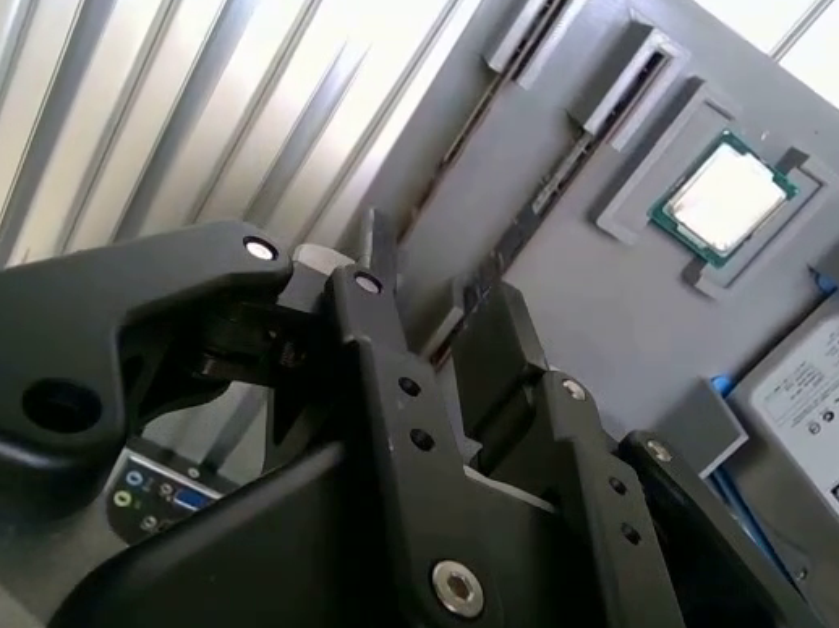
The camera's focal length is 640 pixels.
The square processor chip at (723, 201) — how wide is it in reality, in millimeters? 37
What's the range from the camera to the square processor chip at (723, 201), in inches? 8.7
